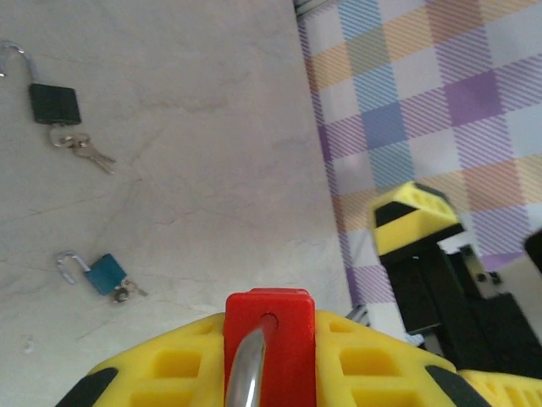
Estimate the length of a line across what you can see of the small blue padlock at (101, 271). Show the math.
Physical span: about 3.0 cm
Edges: (95, 289), (109, 253)
Span in the image = sqrt((109 - 95)^2 + (289 - 253)^2) = 39 px
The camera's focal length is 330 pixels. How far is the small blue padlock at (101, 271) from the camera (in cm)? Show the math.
Depth = focal length * physical span / span in the image = 330 * 3.0 / 39 = 25.4 cm
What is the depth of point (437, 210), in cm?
20.6
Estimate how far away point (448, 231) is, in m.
0.22
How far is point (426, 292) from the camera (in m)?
0.23
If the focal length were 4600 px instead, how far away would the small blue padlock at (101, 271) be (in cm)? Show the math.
Depth = focal length * physical span / span in the image = 4600 * 3.0 / 39 = 353.8 cm
